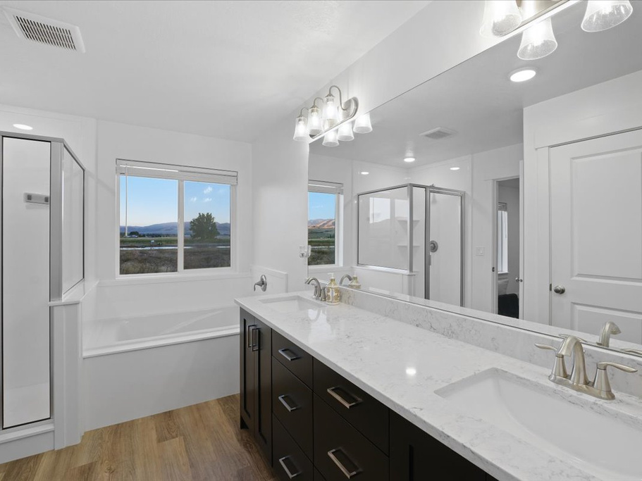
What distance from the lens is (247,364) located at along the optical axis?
2106 mm

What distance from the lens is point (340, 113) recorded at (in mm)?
2188

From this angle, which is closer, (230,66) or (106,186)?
(230,66)

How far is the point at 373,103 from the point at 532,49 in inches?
35.2

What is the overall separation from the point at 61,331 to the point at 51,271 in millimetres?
391

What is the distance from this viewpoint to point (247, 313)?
6.93ft

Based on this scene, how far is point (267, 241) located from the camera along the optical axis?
11.3 ft

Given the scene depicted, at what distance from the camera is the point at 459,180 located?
1.45 metres

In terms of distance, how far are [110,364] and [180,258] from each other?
1545mm

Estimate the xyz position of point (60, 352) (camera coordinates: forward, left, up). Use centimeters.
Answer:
(216, 166, -72)

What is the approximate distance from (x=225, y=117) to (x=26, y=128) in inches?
66.2

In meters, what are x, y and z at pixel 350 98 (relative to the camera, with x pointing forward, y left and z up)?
(2.10, -0.19, 0.91)

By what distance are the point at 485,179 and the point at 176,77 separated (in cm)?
215

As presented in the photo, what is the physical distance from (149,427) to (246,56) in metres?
2.57

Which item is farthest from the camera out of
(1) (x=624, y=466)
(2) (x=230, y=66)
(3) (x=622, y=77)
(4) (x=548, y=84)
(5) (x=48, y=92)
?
(5) (x=48, y=92)

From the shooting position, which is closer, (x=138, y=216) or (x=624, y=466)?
(x=624, y=466)

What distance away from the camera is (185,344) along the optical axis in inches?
101

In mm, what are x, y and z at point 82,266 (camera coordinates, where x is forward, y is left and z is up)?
(3069, 2164, -237)

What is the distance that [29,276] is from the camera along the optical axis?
2274 millimetres

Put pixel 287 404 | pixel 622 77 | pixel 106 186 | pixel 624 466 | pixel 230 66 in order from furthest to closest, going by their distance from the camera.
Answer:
1. pixel 106 186
2. pixel 230 66
3. pixel 287 404
4. pixel 622 77
5. pixel 624 466

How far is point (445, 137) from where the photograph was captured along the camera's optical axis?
58.9 inches

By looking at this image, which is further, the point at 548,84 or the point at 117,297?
the point at 117,297

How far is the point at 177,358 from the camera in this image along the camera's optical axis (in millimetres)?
2541
